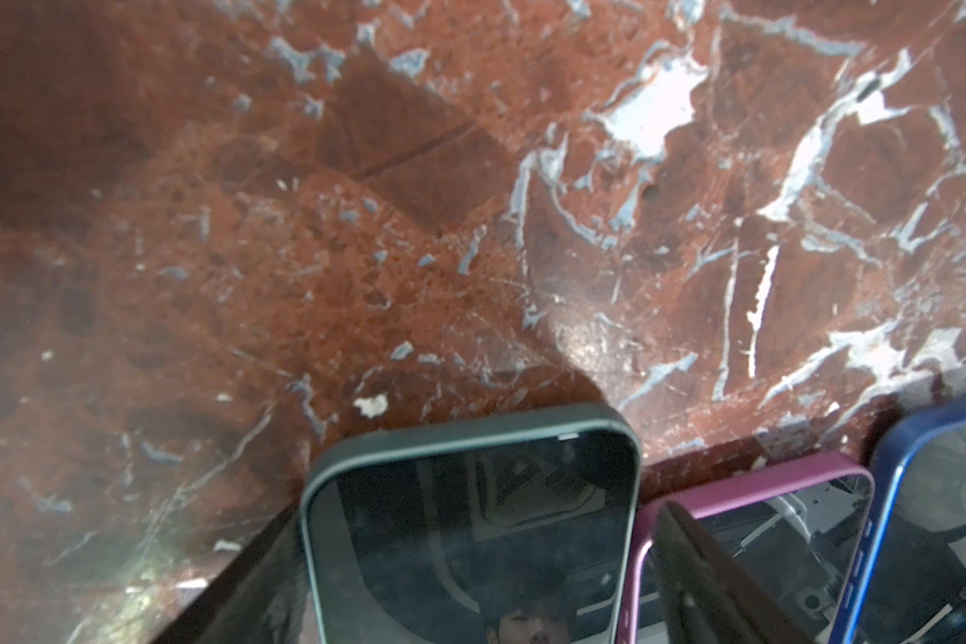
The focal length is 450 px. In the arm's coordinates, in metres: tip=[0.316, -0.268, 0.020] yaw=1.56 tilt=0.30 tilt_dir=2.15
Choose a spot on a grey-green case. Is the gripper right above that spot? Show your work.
Grey-green case: pixel (467, 567)
Where the gripper would land: (482, 526)
Gap right in the picture ≈ -0.003 m
Gap up in the picture ≈ -0.009 m
Picture right, in the arm's axes = (cos(yaw), sin(yaw)) = (cos(1.56), sin(1.56)) = (0.011, 1.000)
Picture up, in the arm's axes = (-sin(yaw), cos(yaw)) = (-1.000, 0.011)
Move = gap right × picture right + gap up × picture up = -0.003 × (0.011, 1.000) + (-0.009) × (-1.000, 0.011) = (0.009, -0.003) m
Goal = tip + move = (0.316, -0.268) + (0.009, -0.003) = (0.325, -0.271) m
Distance to move = √(0.009² + (-0.003)²) = 0.009 m
Lined up (within 0.02 m)? 0.009 < 0.02, so yes
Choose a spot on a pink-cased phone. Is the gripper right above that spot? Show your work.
Pink-cased phone: pixel (763, 491)
Where the gripper would land: (482, 526)
Gap right in the picture ≈ 0.072 m
Gap up in the picture ≈ -0.005 m, ignoring height (the point only appears above the landing spot because of the viewpoint)
Picture right, in the arm's axes = (cos(yaw), sin(yaw)) = (cos(1.56), sin(1.56)) = (0.011, 1.000)
Picture up, in the arm's axes = (-sin(yaw), cos(yaw)) = (-1.000, 0.011)
Move = gap right × picture right + gap up × picture up = 0.072 × (0.011, 1.000) + (-0.005) × (-1.000, 0.011) = (0.006, 0.072) m
Goal = tip + move = (0.316, -0.268) + (0.006, 0.072) = (0.322, -0.196) m
Distance to move = √(0.006² + 0.072²) = 0.072 m
Lined up (within 0.02 m)? 0.072 ≥ 0.02, so no
